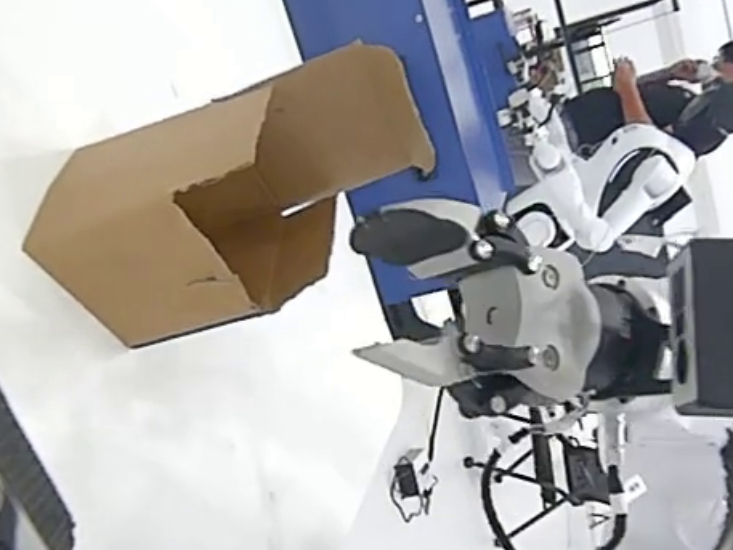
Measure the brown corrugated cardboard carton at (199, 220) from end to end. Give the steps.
Actual span ≈ 18.9 cm
Endpoints: (54, 276), (425, 134)
Span in the image = sqrt((425 - 54)^2 + (276 - 134)^2) = 397 px
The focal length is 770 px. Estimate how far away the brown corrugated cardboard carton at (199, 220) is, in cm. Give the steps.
Depth = focal length * actual span / span in the image = 770 * 18.9 / 397 = 36.7 cm
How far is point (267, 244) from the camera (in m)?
0.405
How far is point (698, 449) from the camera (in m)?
0.418
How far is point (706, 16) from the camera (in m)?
6.974
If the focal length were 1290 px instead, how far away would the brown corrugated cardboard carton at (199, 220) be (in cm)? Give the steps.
Depth = focal length * actual span / span in the image = 1290 * 18.9 / 397 = 61.4 cm
